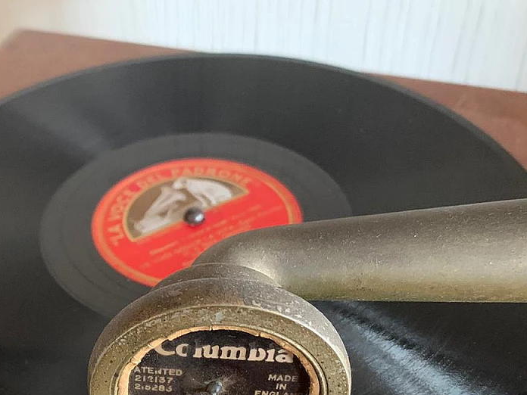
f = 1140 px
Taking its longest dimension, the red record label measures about 7.2 centimetres.
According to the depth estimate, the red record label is 41.8 centimetres from the camera.
